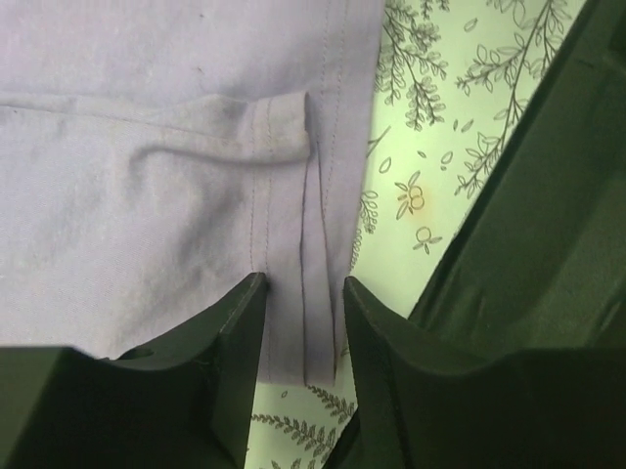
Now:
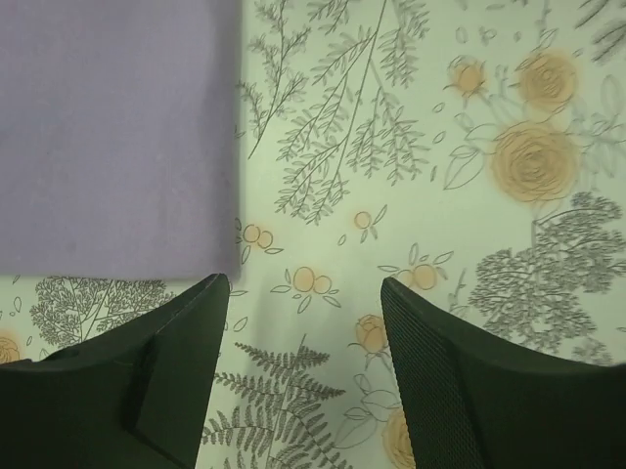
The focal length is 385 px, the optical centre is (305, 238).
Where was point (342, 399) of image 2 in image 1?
out of view
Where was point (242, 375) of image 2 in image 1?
out of view
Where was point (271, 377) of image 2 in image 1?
out of view
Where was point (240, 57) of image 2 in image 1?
out of view
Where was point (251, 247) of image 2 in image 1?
out of view
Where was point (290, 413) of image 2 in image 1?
out of view
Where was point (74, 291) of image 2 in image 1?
out of view
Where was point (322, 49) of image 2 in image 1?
out of view
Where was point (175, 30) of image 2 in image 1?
out of view
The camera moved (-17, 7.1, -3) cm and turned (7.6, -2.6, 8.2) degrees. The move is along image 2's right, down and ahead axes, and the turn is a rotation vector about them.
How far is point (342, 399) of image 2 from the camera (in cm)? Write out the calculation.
In image 1: out of view, so can't triangulate
Depth ~ 19.3 cm
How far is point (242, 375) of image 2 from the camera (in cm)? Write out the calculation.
In image 1: out of view, so can't triangulate
Depth ~ 20.0 cm
